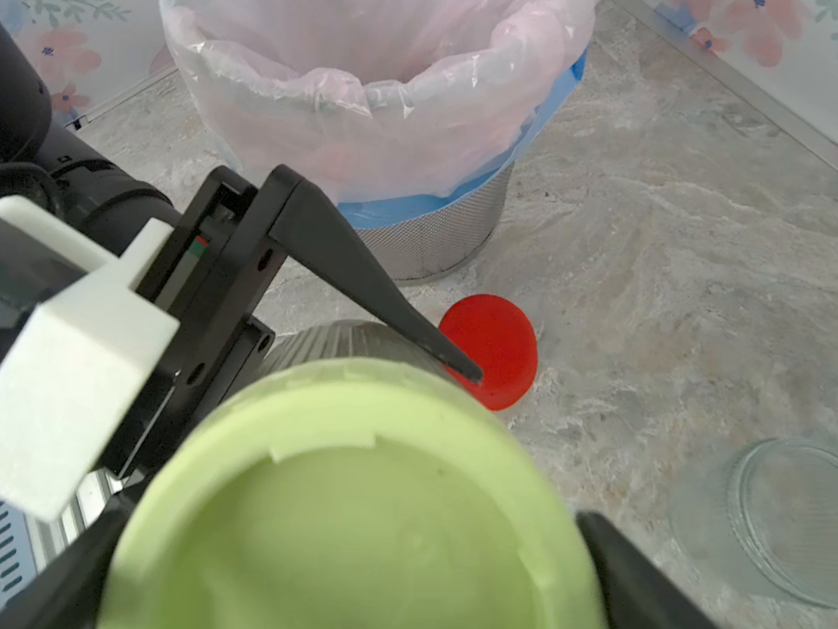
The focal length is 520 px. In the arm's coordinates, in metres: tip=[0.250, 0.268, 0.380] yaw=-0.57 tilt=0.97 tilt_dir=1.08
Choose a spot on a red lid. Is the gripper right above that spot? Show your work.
Red lid: at (487, 326)
Spot straight below the gripper: (416, 548)
Gap right in the image ≈ 0.056 m
Gap up in the image ≈ 0.122 m
Image right, in the arm's axes = (cos(yaw), sin(yaw)) = (cos(-0.57), sin(-0.57)) = (0.842, -0.540)
Image up, in the arm's axes = (-sin(yaw), cos(yaw)) = (0.540, 0.842)
Move = gap right × image right + gap up × image up = 0.056 × (0.842, -0.540) + 0.122 × (0.540, 0.842) = (0.113, 0.072) m
Target = tip + move = (0.250, 0.268) + (0.113, 0.072) = (0.363, 0.340) m
Distance to move = √(0.113² + 0.072²) = 0.134 m
Lined up (within 0.02 m)? 0.134 ≥ 0.02, so no
